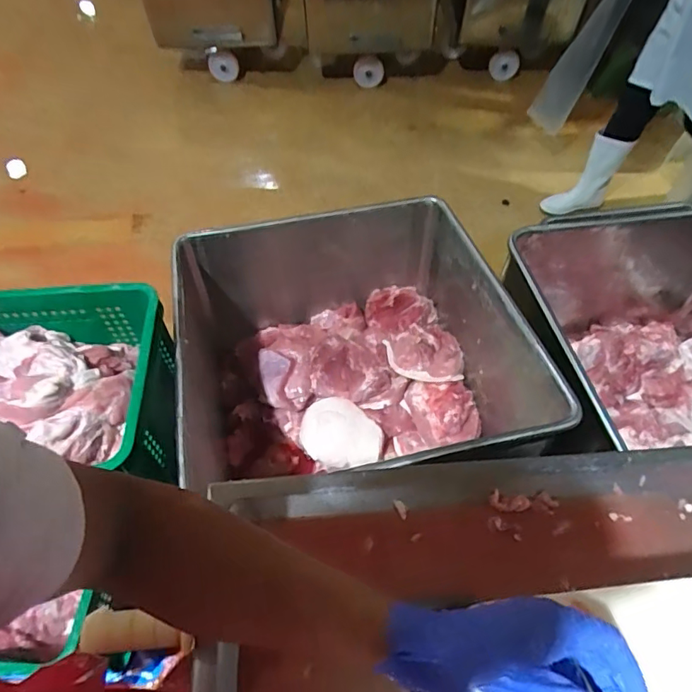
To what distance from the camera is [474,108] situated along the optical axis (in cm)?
258.3

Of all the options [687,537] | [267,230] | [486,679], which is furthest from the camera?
[267,230]

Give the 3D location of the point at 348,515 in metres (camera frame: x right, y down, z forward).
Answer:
(0.003, 0.202, 0.596)

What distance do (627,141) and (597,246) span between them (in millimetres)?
1000

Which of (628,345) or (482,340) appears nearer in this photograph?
(482,340)

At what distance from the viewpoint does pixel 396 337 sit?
1.261 meters

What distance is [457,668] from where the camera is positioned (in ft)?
0.917

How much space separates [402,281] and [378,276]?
83 mm

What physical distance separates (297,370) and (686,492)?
83.3 cm

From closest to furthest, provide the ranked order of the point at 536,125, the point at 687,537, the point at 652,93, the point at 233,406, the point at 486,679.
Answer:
the point at 486,679, the point at 687,537, the point at 233,406, the point at 652,93, the point at 536,125

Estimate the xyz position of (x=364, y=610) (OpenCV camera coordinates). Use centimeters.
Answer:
(1.2, 16.3, 30.9)

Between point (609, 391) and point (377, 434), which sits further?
point (609, 391)

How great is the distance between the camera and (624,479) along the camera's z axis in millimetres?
620

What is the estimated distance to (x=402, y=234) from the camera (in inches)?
51.26

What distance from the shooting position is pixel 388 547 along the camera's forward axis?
1.912ft

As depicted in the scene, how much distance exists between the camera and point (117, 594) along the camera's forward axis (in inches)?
13.25

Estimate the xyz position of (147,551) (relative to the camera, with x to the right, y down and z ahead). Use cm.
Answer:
(-13.2, 13.6, 33.3)

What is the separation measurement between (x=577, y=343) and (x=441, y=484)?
98.2cm

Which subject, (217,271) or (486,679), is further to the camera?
(217,271)

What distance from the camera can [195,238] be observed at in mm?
1101

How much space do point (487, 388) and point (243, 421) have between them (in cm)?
60.3

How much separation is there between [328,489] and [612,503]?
346 mm

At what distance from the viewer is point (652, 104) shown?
5.717 ft
